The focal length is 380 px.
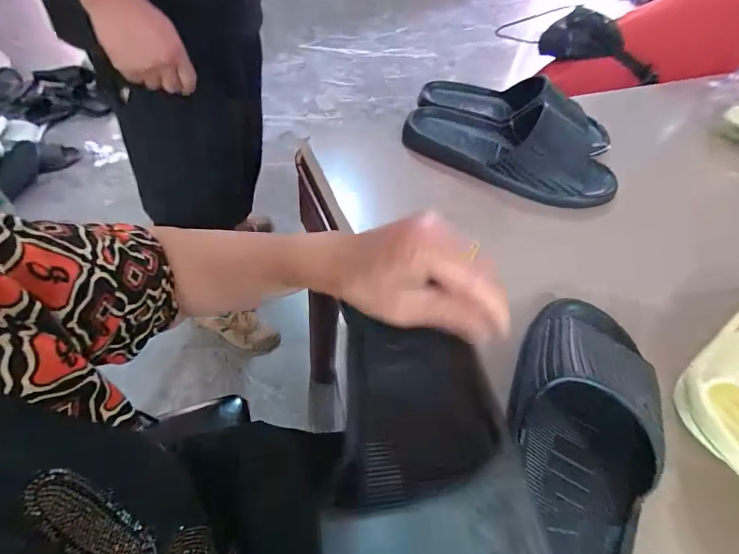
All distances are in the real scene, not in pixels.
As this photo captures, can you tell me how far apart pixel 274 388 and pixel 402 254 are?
3.255 ft

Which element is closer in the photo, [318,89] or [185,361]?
[185,361]

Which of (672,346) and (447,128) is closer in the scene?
(672,346)

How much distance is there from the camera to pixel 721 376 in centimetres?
28.9

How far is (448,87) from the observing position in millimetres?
601

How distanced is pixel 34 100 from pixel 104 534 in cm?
224.3

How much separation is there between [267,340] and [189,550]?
92.1cm

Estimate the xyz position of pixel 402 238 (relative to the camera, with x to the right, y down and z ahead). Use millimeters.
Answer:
(19, -22, 223)

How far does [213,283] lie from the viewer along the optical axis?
32.5cm

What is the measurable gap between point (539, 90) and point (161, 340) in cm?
110.0

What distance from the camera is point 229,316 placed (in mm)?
1100

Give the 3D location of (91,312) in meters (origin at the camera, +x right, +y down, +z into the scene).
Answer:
(-0.184, 0.024, 0.254)

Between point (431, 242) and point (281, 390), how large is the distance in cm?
99.9

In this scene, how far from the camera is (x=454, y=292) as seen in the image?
0.215m

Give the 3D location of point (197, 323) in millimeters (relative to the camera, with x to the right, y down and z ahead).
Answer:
(-517, 139, 1154)

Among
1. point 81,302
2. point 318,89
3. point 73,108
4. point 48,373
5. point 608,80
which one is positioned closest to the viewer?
point 48,373

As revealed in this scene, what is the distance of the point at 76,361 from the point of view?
223 mm

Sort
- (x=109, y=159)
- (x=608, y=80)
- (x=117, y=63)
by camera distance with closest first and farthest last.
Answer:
(x=117, y=63) < (x=608, y=80) < (x=109, y=159)

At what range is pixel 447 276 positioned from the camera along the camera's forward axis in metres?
0.213

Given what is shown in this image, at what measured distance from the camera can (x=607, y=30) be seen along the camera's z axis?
907mm

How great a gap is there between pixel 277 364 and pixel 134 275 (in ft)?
2.985

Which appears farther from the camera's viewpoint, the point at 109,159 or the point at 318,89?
the point at 318,89

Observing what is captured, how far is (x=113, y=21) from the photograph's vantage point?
18.54 inches
